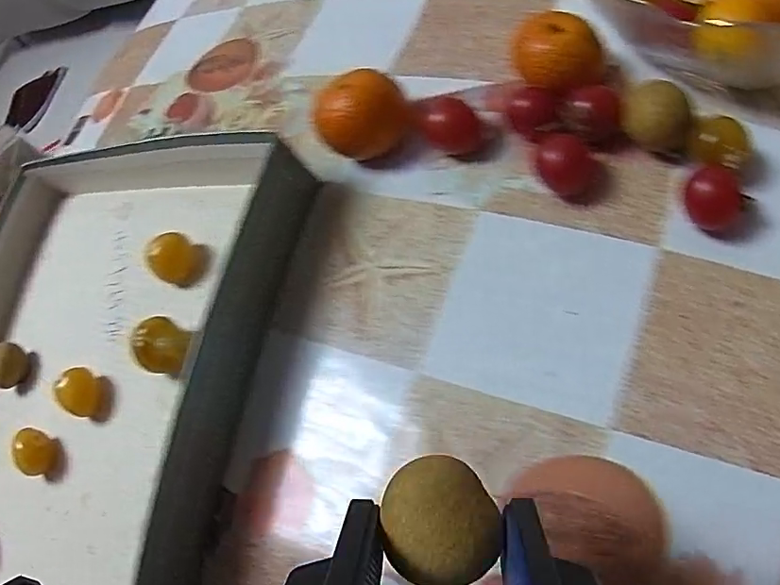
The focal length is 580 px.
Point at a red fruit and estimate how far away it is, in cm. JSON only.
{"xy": [565, 164], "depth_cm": 18.3}
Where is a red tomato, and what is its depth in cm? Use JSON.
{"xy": [444, 118], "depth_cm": 20.1}
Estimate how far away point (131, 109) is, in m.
0.301
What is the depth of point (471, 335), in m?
0.192
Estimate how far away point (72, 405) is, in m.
0.217
